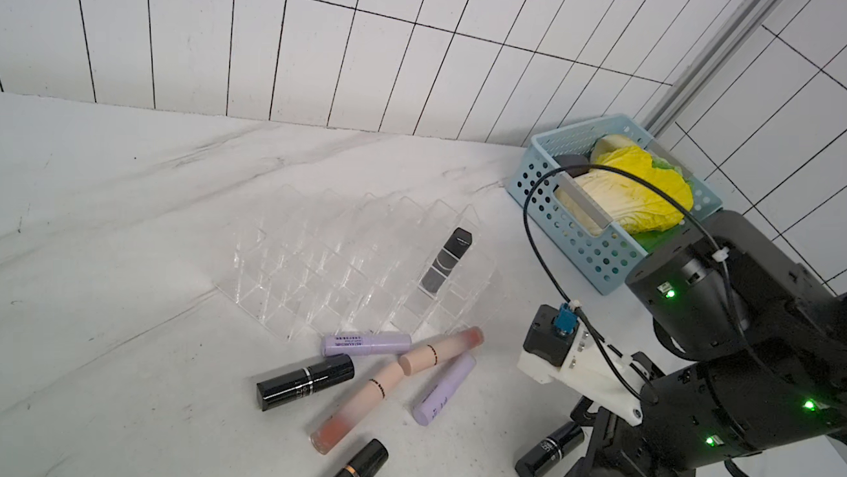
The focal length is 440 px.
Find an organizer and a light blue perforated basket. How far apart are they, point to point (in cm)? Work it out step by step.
Organizer: at (332, 255), depth ~ 43.8 cm
Light blue perforated basket: at (608, 252), depth ~ 51.5 cm
Gap in the image plane ~ 31.5 cm
Depth gap = 51.5 - 43.8 = 7.7 cm
Distance = sqrt(gap in the image plane**2 + depth gap**2) = sqrt(31.5**2 + 7.7**2) = 32.4 cm
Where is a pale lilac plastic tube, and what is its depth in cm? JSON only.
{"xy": [465, 360], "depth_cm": 40.8}
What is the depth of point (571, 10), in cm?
57.4
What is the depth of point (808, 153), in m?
0.60
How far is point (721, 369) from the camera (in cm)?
24.3
